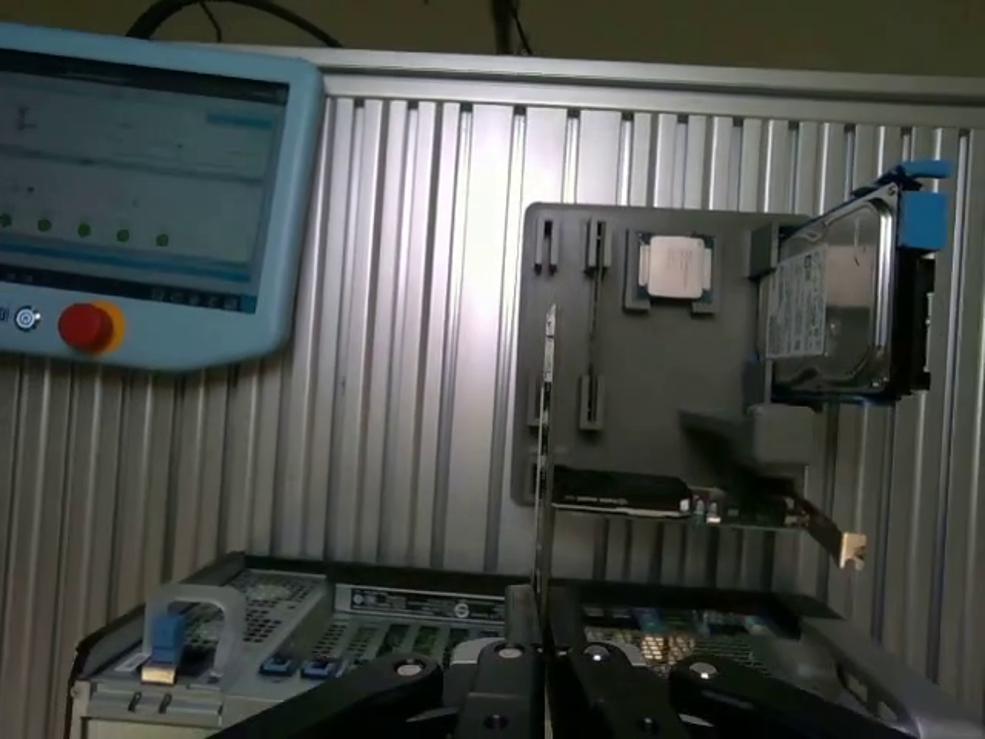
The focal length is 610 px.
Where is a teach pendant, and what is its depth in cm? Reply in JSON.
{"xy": [140, 185], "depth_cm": 42.1}
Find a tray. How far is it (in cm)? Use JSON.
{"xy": [616, 401], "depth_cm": 43.1}
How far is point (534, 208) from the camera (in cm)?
43.7
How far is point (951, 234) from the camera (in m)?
0.437
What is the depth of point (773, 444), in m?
0.291
